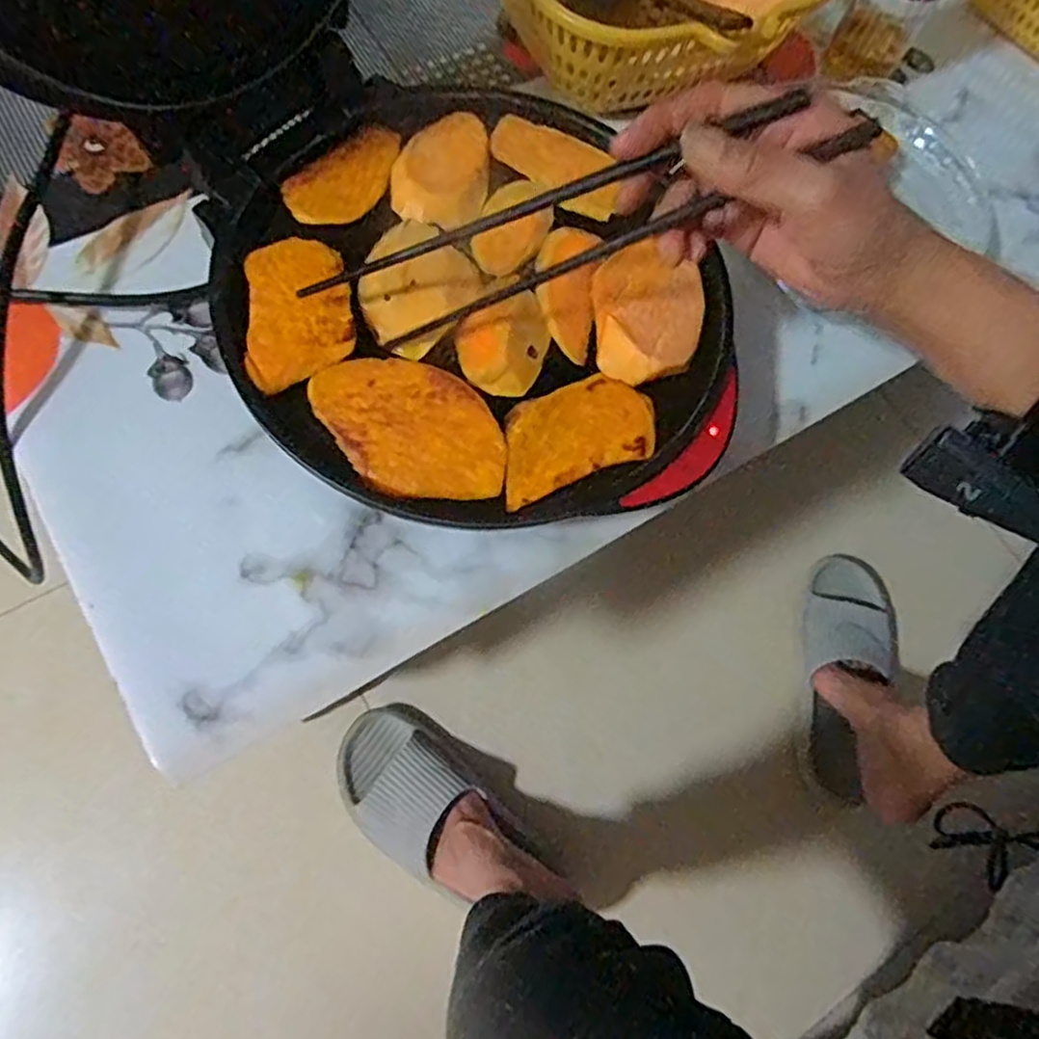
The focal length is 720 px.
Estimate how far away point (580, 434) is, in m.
0.374
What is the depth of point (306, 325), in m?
0.371
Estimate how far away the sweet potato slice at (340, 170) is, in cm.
41.5
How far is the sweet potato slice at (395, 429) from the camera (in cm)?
36.7
